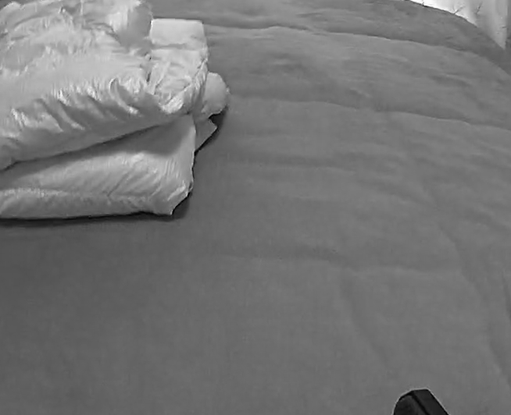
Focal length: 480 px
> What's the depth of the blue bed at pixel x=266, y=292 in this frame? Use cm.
43.9 cm.
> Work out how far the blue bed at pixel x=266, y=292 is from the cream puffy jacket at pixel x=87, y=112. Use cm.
24.2 cm.
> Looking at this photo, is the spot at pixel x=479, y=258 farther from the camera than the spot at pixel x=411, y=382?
Yep.
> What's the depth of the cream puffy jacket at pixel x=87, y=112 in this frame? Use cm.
44.1 cm.
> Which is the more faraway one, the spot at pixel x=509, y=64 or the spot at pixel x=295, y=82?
The spot at pixel x=509, y=64.
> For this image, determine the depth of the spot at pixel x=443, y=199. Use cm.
58.1 cm.
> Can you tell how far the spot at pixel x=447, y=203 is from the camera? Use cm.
57.8 cm.
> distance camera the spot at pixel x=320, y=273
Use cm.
46.4 cm.
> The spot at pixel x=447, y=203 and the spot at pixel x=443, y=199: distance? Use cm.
0.6 cm.
